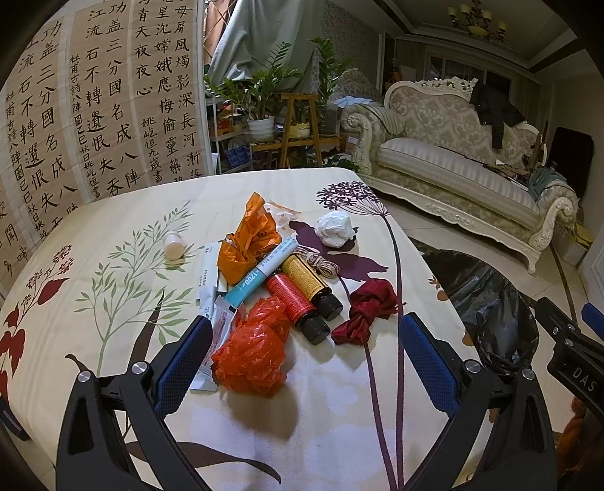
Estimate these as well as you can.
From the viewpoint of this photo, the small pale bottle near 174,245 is 24.5 cm away.
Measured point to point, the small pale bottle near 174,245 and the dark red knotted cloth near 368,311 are 22.4 cm apart.
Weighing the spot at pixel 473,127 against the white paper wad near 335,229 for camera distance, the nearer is the white paper wad near 335,229.
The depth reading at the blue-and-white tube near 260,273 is 21.0 cm.
